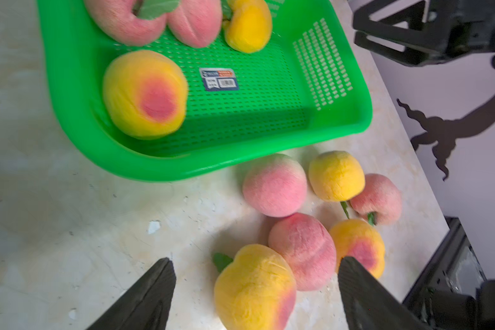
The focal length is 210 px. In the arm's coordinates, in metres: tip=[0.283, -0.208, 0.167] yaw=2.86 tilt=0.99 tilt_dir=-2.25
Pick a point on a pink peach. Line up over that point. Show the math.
Pink peach: at (299, 237)
Spot straight below the gripper: (177, 260)
Gap right in the picture ≈ 0.116 m
Gap up in the picture ≈ 0.020 m
Picture right, in the arm's axes = (cos(yaw), sin(yaw)) = (cos(2.86), sin(2.86)) = (-0.961, 0.278)
Picture up, in the arm's axes = (-sin(yaw), cos(yaw)) = (-0.278, -0.961)
Move = gap right * picture right + gap up * picture up = 0.116 * (-0.961, 0.278) + 0.020 * (-0.278, -0.961) = (-0.117, 0.013) m
Goal = tip + move = (0.283, -0.208) + (-0.117, 0.013) = (0.166, -0.195) m
Length of the move = sqrt((-0.117)^2 + 0.013^2) = 0.118 m
Lined up already (within 0.02 m)? 0.118 >= 0.02, so no
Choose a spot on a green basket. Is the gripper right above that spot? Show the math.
Green basket: at (301, 99)
Spot straight below the gripper: (177, 260)
Gap right in the picture ≈ 0.186 m
Gap up in the picture ≈ 0.244 m
Picture right, in the arm's axes = (cos(yaw), sin(yaw)) = (cos(2.86), sin(2.86)) = (-0.961, 0.278)
Picture up, in the arm's axes = (-sin(yaw), cos(yaw)) = (-0.278, -0.961)
Move = gap right * picture right + gap up * picture up = 0.186 * (-0.961, 0.278) + 0.244 * (-0.278, -0.961) = (-0.247, -0.183) m
Goal = tip + move = (0.283, -0.208) + (-0.247, -0.183) = (0.036, -0.391) m
Length of the move = sqrt((-0.247)^2 + (-0.183)^2) = 0.307 m
Lined up (within 0.02 m)? 0.307 >= 0.02, so no
